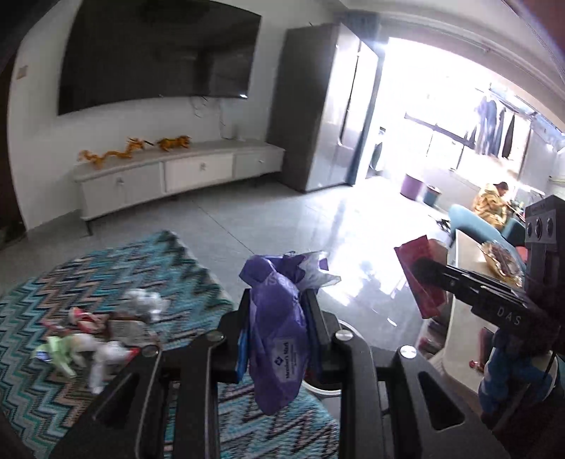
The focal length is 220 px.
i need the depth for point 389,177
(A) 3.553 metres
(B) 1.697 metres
A
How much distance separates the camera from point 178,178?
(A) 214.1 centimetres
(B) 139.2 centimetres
B
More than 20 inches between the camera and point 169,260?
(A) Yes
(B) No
B
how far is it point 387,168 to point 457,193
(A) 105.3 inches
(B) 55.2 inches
B
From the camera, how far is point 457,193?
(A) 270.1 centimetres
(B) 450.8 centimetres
A
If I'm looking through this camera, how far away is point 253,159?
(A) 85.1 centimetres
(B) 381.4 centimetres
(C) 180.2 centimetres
C
